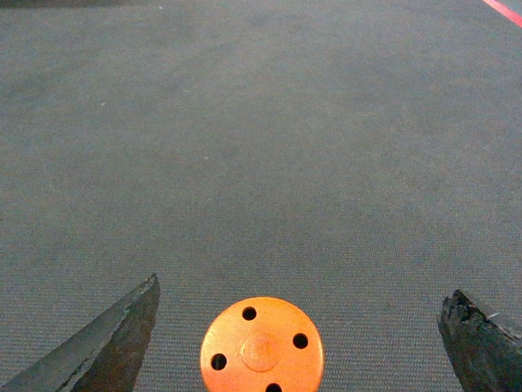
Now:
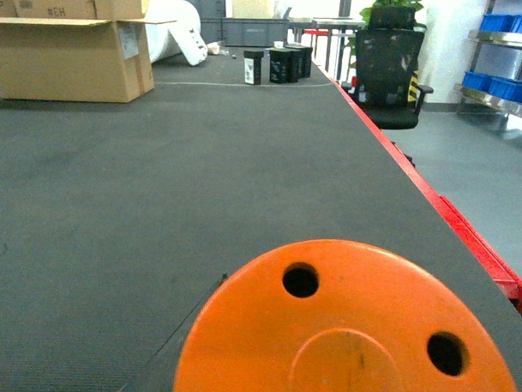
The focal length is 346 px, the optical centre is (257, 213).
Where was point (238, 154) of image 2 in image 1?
[314, 69]
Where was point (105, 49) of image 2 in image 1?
out of view
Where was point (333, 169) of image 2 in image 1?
[484, 92]
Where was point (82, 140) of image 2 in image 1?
[67, 53]
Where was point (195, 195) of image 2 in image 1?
[265, 153]
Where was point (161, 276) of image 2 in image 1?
hidden
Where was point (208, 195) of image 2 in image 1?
[289, 152]
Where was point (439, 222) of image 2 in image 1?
out of view
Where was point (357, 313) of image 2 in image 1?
moved
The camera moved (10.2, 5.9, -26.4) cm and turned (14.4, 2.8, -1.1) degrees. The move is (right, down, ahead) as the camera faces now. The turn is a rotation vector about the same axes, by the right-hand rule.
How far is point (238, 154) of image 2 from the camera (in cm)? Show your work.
In image 1: (314, 69)
Lens distortion: small
With the camera's turn undone = (314, 69) rotated by (-14.4, -2.8, 1.1) degrees = (295, 165)
Shift in x = 295 - 238 = 57 px
Pixels from centre = 295 - 257 = 38 px
Depth = (focal length * move right - pixels from centre * move ahead) / shift = (346 * 10.2 - 38 * (-26.4)) / 57 = (3529.2 - (-1003.2)) / 57 = 4532.4 / 57 = 79.5 cm
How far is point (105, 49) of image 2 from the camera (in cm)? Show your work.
In image 1: out of view, so can't triangulate
Estimated depth: about 107.6 cm
